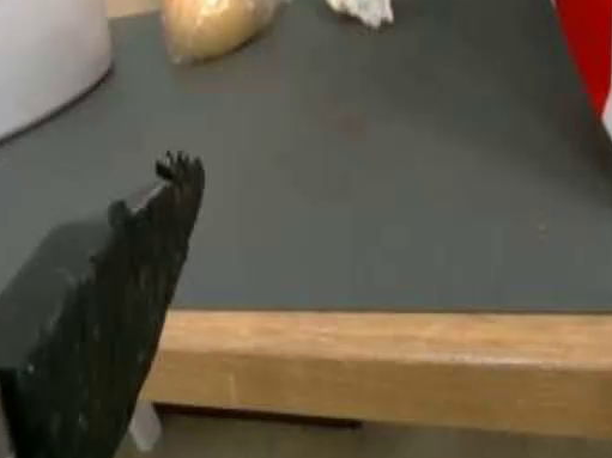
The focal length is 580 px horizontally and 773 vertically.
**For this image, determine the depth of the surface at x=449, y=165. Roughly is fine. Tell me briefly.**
26 centimetres or so.

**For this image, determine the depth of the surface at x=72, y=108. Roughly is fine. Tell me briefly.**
46 centimetres or so.

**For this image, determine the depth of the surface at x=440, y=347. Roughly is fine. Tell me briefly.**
19 centimetres or so.

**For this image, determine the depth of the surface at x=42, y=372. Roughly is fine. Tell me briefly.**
8 centimetres or so.

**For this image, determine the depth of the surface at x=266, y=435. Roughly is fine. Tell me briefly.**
128 centimetres or so.

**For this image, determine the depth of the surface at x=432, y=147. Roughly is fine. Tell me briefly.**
27 centimetres or so.

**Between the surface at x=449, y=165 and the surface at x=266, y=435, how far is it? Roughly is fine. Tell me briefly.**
109 centimetres or so.

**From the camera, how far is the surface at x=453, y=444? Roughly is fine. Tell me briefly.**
Close to 112 centimetres.

